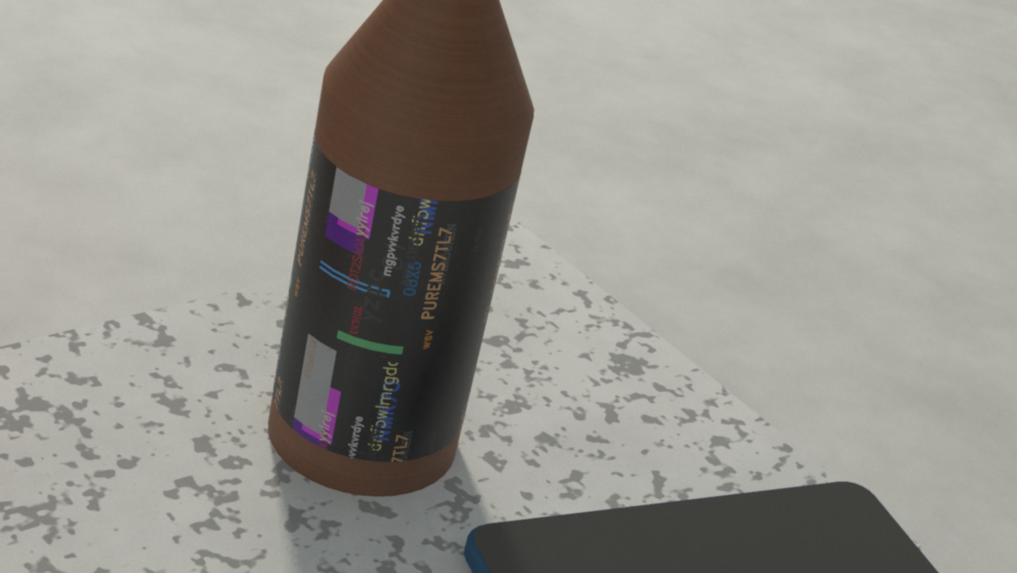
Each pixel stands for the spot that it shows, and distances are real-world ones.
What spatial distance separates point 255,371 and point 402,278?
0.114 metres

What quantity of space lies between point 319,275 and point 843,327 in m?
0.278

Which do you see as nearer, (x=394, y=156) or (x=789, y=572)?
(x=394, y=156)

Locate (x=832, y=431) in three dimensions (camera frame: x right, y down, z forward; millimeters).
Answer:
(124, 56, 692)

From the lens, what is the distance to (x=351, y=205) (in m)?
0.549

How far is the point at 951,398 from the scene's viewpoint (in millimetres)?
730

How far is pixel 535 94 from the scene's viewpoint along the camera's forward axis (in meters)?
0.891

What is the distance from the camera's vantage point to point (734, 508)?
623 mm

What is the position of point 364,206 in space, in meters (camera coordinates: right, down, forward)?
(-0.044, -0.024, 0.547)

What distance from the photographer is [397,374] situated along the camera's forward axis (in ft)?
1.891

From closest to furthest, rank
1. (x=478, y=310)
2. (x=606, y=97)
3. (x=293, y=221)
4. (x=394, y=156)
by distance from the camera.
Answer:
(x=394, y=156) → (x=478, y=310) → (x=293, y=221) → (x=606, y=97)

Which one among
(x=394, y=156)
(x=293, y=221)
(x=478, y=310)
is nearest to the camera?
(x=394, y=156)

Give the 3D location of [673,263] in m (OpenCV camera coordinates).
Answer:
(0.071, -0.010, 0.777)

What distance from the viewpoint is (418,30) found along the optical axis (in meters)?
0.530

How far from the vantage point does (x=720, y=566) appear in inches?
23.45

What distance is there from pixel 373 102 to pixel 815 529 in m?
0.220

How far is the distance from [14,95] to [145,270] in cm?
14.3

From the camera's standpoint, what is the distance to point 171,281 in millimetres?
689

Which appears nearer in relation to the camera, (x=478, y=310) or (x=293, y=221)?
(x=478, y=310)

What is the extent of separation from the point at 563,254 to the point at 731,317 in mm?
76

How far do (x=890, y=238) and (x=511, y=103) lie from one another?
342 millimetres

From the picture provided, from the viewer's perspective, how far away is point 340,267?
561mm

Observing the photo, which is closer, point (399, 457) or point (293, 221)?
point (399, 457)
